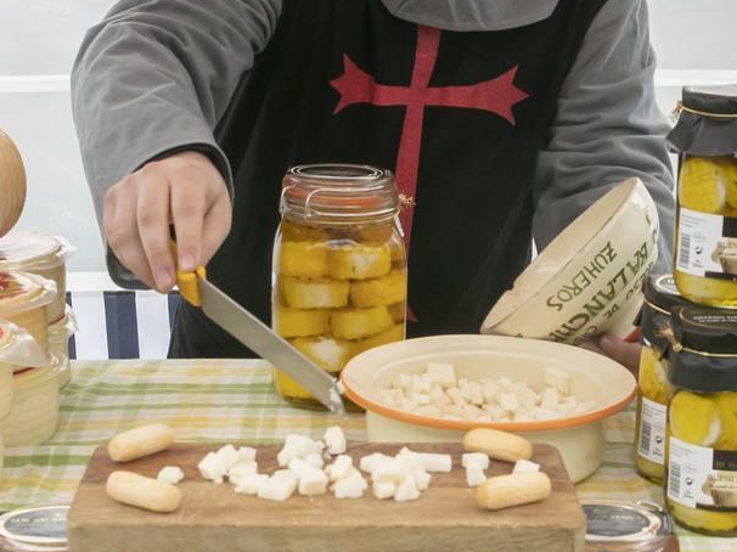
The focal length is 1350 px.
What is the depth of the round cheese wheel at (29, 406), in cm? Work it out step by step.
Opposite edges: (34, 368), (30, 446)
True size ≈ 8.9 cm
Size in pixels = sqrt((34 - 30)^2 + (446 - 368)^2) = 78 px
Depth = focal length * true size / size in pixels = 1350 * 8.9 / 78 = 154.0 cm
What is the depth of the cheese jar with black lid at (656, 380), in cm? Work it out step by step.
Opposite edges: (665, 275), (641, 477)
True size ≈ 20.7 cm
Size in pixels = sqrt((665 - 641)^2 + (477 - 275)^2) = 203 px
Depth = focal length * true size / size in pixels = 1350 * 20.7 / 203 = 137.7 cm
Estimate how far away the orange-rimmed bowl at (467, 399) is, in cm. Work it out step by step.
Opposite edges: (341, 371), (607, 425)
True size ≈ 29.8 cm
Size in pixels = sqrt((607 - 341)^2 + (425 - 371)^2) = 271 px
Depth = focal length * true size / size in pixels = 1350 * 29.8 / 271 = 148.5 cm
